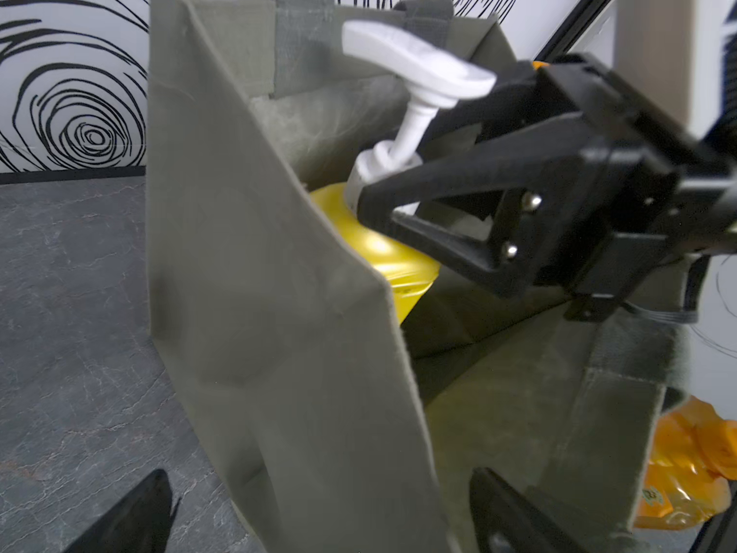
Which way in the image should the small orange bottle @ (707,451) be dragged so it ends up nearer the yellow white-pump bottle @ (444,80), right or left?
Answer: left
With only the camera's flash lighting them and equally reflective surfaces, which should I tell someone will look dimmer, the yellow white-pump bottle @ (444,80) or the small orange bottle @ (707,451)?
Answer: the small orange bottle
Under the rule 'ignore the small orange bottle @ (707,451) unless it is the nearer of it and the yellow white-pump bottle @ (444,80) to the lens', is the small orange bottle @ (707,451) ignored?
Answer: yes
